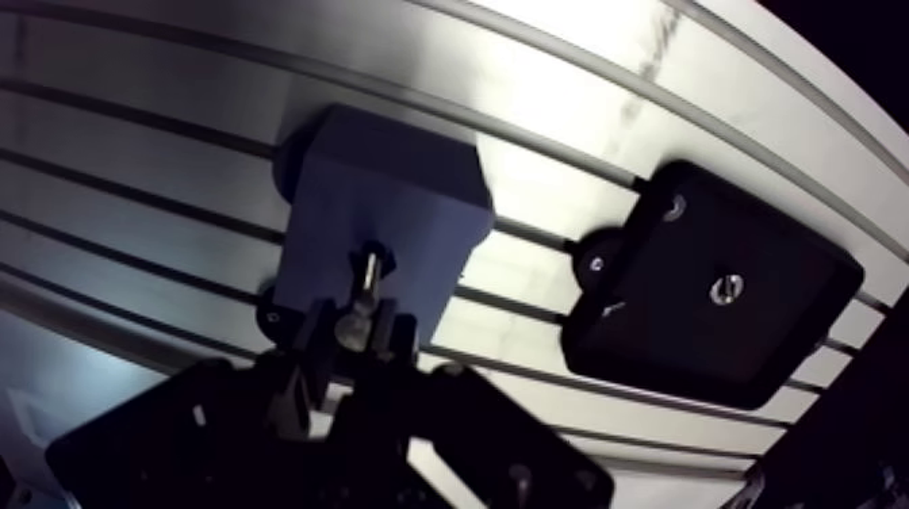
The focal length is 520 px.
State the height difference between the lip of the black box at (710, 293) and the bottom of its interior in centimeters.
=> Roughly 1.7 cm.
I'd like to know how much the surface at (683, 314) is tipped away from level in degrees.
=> Roughly 1 deg.
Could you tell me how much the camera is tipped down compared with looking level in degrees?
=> Roughly 58 deg.
